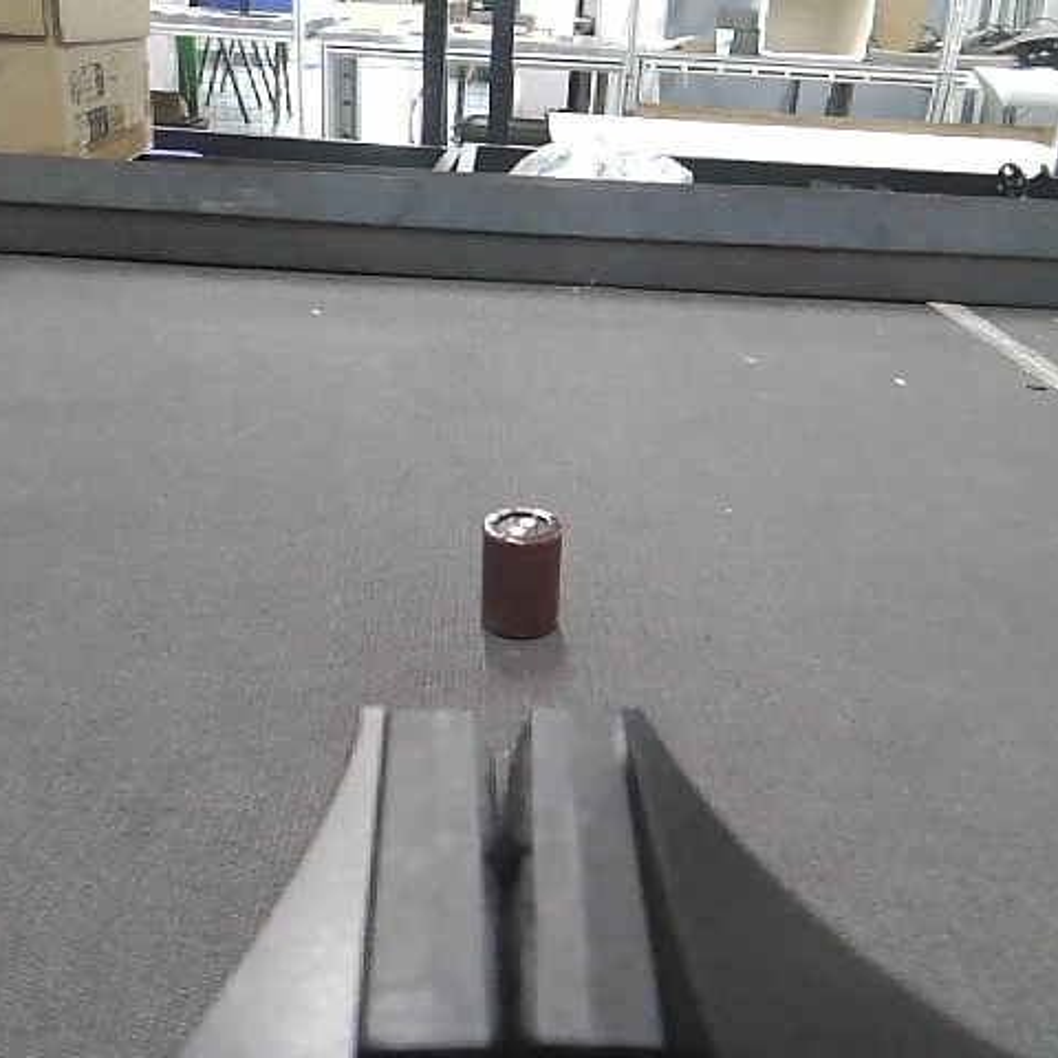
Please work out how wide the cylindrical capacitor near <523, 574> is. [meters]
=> Approx. 0.029 meters.
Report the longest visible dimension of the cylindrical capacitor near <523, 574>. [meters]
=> Approx. 0.049 meters.
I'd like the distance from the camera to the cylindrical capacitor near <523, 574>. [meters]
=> Approx. 0.399 meters.
